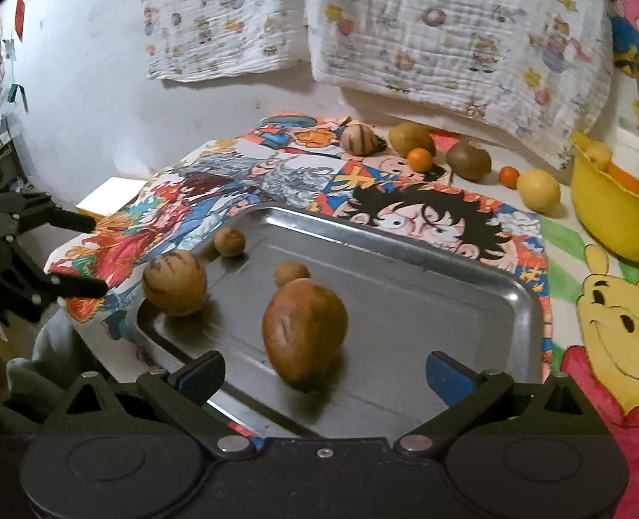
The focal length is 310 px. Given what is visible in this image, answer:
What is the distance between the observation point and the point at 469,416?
61 millimetres

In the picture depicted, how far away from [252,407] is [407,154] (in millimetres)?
387

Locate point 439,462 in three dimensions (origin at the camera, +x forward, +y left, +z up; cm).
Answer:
(4.7, -2.3, -3.9)

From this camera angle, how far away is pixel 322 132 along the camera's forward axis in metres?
0.521

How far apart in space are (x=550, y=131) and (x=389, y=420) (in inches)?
17.78

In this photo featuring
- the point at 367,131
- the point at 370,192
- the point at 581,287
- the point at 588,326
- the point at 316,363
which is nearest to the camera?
the point at 316,363

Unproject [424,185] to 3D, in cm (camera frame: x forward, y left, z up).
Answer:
(37.6, -13.4, 9.7)

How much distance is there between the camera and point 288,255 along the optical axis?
0.949 feet

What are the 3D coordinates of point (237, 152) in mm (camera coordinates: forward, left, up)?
(462, 129, 170)

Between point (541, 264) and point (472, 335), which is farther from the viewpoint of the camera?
point (541, 264)

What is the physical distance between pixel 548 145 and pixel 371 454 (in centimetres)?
50.0

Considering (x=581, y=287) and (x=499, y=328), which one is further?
(x=581, y=287)

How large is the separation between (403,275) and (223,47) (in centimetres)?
60.9

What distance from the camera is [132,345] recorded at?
216 millimetres

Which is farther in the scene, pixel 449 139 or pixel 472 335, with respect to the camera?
pixel 449 139

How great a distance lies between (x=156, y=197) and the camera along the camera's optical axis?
38.1 centimetres

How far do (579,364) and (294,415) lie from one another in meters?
0.227

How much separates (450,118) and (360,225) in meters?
0.293

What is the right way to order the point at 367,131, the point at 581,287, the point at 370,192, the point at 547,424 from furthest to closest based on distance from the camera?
the point at 367,131 → the point at 370,192 → the point at 581,287 → the point at 547,424

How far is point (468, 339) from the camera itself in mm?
207

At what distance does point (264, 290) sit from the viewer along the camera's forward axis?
0.259 m

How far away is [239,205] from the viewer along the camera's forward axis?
0.352 meters

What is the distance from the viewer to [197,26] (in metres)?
0.509
